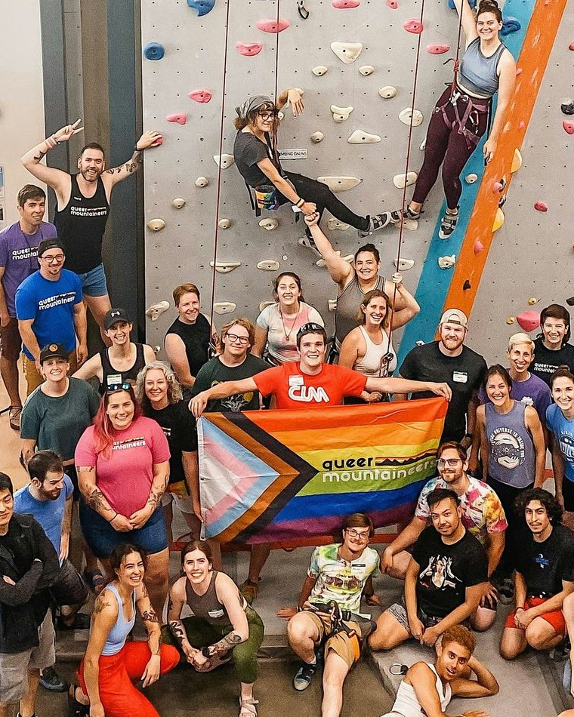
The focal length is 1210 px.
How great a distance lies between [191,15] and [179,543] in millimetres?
3478

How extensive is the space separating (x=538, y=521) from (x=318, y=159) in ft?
10.9

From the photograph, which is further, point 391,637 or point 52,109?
point 52,109

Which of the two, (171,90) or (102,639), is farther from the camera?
(171,90)

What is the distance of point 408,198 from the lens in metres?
8.55

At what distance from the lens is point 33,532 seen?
212 inches

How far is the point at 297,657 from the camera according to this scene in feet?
21.7

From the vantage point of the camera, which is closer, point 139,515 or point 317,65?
point 139,515

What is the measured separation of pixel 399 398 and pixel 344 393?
27.3 inches

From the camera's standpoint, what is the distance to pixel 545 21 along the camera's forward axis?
8286 mm

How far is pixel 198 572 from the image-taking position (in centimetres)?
601

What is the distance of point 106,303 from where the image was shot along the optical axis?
8.07 metres

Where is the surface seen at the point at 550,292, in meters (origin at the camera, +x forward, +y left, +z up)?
(8.95, -1.97, 0.49)

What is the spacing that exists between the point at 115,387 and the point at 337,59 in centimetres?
310

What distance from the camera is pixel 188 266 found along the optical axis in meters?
8.58

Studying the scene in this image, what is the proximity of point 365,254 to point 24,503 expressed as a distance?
255 cm

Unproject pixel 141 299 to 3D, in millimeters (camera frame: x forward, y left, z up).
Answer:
(9068, 1075, 437)

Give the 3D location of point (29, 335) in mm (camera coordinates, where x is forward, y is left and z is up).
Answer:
(7068, 1477, 131)

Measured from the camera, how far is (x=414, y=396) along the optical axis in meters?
7.06

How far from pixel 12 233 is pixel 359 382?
2.43 m

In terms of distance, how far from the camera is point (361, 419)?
22.1ft
